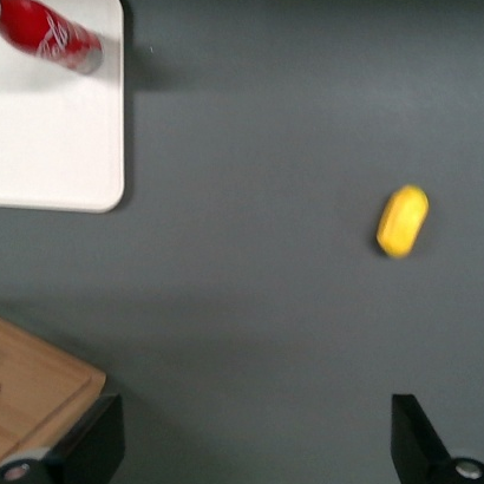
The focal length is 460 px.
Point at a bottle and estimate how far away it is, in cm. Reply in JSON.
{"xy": [27, 23], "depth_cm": 41.9}
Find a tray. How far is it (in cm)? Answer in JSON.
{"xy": [0, 128], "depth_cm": 56.1}
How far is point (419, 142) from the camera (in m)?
0.55
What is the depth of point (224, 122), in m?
0.55
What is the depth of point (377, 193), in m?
0.56
